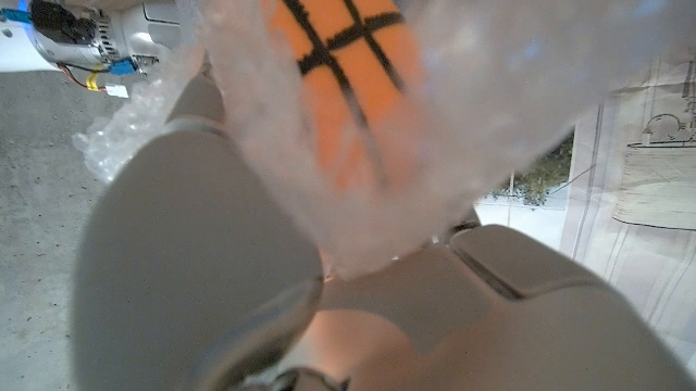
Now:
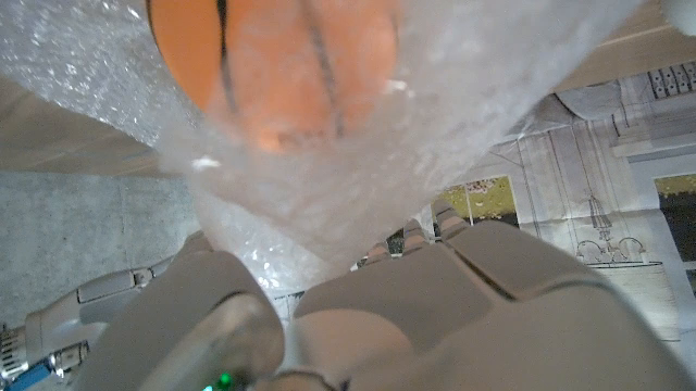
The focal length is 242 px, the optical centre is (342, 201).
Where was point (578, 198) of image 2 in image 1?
[675, 58]
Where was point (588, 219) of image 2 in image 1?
[679, 87]
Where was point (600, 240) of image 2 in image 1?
[685, 113]
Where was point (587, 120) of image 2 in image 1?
out of view
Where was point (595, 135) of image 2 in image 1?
out of view
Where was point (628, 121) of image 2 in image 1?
out of view
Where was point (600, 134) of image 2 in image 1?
out of view
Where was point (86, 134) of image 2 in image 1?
out of view
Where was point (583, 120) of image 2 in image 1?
out of view
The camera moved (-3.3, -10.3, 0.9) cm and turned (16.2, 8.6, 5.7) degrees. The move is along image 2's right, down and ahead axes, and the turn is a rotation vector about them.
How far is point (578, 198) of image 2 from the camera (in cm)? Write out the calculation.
Match in image 1: (675, 58)
Lens distortion: small, but non-square pixels can throw off triangulation
Depth by eye ≈ 41.3 cm
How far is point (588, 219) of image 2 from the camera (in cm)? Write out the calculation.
Match in image 1: (679, 87)
Lens distortion: small, but non-square pixels can throw off triangulation
Depth by eye ≈ 40.2 cm
